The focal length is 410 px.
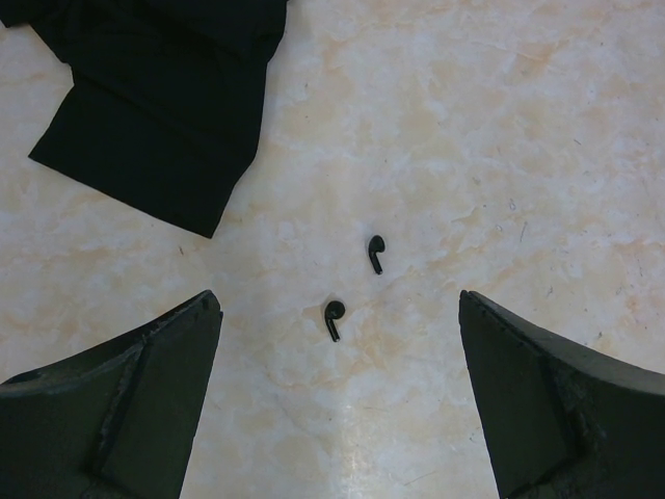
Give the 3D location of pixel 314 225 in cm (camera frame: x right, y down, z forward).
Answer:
(-2.0, -2.2, 35.1)

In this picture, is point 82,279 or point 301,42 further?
point 301,42

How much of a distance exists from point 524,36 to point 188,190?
0.351m

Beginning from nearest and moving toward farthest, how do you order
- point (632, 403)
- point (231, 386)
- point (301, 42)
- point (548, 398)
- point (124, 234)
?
point (632, 403), point (548, 398), point (231, 386), point (124, 234), point (301, 42)

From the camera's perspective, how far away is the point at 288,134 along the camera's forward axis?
1.202ft

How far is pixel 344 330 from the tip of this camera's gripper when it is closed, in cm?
19.1

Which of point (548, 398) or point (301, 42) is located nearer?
point (548, 398)

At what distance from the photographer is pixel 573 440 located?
0.076 metres

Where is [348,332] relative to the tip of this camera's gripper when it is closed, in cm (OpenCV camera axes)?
(0.8, 4.8, 18.5)

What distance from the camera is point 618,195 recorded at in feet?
1.196

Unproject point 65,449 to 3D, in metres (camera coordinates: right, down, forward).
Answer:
(-0.045, 0.033, 0.066)

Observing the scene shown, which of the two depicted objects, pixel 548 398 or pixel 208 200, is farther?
pixel 208 200

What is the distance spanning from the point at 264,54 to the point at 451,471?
0.378 meters

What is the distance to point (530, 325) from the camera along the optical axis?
109 mm

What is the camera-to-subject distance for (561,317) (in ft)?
1.121

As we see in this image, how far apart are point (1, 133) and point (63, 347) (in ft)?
0.662

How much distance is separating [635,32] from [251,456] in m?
0.529

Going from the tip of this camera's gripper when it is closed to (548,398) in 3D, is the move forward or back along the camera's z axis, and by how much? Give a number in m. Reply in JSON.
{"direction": "back", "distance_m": 0.064}

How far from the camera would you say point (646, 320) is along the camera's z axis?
343 mm

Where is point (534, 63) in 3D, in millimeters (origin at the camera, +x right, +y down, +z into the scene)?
(190, -180, 389)

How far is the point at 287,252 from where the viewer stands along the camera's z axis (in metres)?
0.346

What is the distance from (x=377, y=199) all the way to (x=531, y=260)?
144mm

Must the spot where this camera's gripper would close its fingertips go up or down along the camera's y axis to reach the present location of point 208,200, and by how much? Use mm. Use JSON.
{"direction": "up", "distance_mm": 61}

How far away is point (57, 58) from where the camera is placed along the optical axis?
374mm

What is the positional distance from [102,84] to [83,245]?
139mm

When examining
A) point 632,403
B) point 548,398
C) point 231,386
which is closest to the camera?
point 632,403

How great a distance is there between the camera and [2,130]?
359 mm
